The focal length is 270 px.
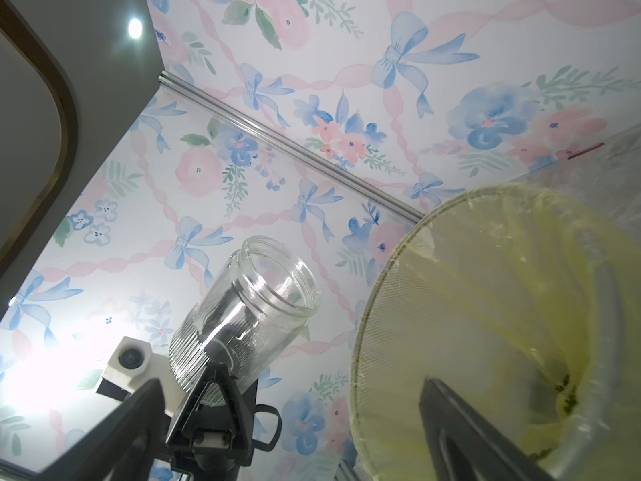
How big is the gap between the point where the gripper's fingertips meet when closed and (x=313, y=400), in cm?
76.8

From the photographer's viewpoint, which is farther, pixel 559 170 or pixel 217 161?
pixel 217 161

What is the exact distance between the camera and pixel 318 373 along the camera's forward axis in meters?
0.781

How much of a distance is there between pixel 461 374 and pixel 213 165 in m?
0.759

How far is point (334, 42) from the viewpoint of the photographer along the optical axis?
541mm

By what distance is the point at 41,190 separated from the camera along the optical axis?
60.61 inches

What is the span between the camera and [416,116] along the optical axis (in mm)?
616

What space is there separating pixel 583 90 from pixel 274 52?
56.9 cm

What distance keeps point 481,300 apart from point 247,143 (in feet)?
2.451

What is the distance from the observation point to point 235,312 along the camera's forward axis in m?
0.203

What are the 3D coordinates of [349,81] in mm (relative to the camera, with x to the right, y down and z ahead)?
(60, -327, 603)

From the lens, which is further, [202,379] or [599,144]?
[599,144]

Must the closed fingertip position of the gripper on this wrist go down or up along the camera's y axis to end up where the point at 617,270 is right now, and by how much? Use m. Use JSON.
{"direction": "up", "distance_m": 0.036}

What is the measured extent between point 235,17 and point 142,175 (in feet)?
1.456

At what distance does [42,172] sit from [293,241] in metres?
1.789

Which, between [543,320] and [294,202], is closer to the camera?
[543,320]

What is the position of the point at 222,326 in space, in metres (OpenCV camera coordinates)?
(-0.078, 0.063, 0.205)

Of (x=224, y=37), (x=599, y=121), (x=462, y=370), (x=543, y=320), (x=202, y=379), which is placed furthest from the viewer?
(x=224, y=37)

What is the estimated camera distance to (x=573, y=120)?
0.507 m

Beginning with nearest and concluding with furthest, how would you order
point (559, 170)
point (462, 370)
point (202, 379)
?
point (202, 379) → point (462, 370) → point (559, 170)

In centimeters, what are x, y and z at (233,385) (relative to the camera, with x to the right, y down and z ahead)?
(-6.8, 10.3, 20.0)

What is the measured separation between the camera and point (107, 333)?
24.51 inches

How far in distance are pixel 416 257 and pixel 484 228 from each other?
0.311 feet

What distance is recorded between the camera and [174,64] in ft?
2.451

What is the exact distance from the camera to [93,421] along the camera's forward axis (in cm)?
59.8

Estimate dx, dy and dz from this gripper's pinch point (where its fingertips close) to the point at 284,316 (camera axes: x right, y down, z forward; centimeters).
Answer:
(-2.2, 0.4, 11.2)

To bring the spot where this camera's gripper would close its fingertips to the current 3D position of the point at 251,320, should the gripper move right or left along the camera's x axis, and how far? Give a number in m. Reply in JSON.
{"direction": "left", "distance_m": 0.047}
